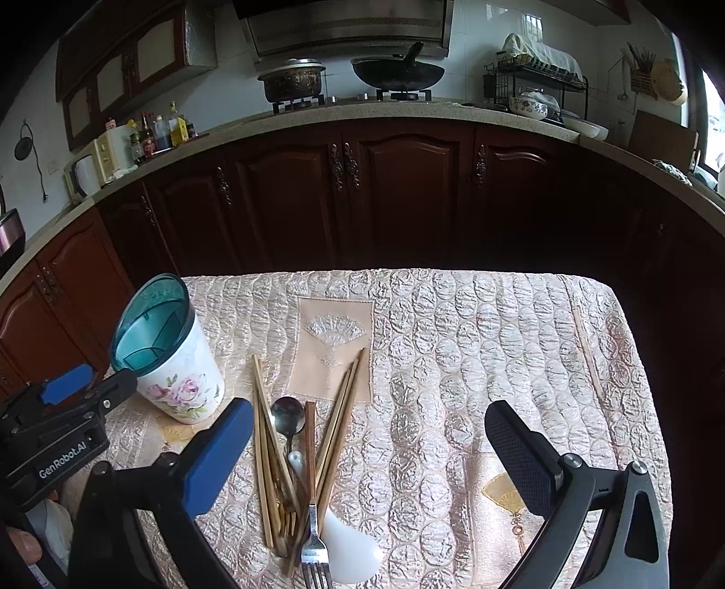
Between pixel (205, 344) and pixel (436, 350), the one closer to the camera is pixel (205, 344).
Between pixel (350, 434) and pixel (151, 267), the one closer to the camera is pixel (350, 434).
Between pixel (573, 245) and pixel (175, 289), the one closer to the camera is pixel (175, 289).
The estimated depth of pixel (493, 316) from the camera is 33 centimetres.
